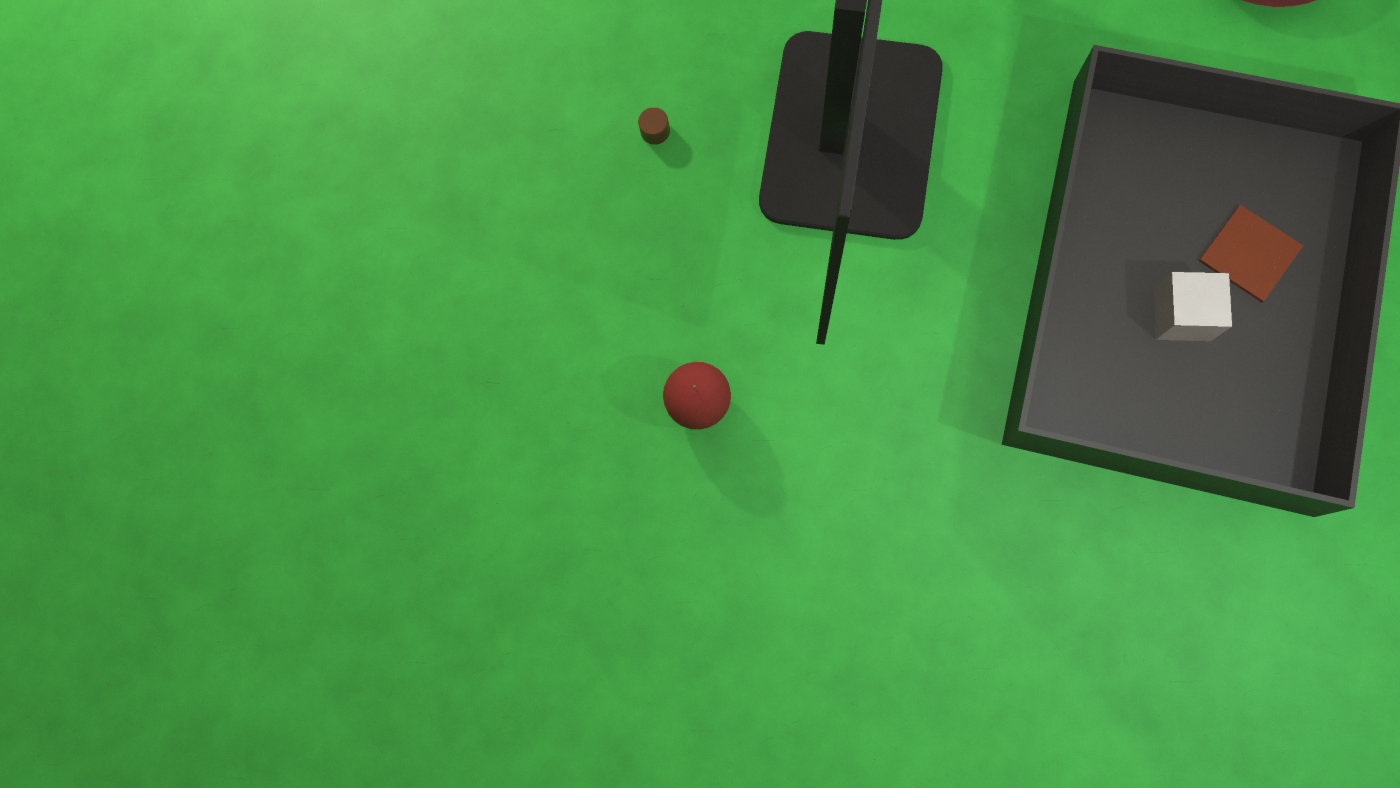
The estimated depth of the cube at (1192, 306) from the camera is 106.3 centimeters.
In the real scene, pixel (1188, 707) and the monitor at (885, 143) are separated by 62.4 centimeters, point to point.
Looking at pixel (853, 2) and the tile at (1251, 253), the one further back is the tile at (1251, 253).
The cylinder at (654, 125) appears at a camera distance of 117.0 centimeters.
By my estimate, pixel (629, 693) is 106.9 centimeters from the camera.
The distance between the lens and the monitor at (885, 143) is 116.6 centimeters.
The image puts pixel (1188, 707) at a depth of 103.7 centimeters.
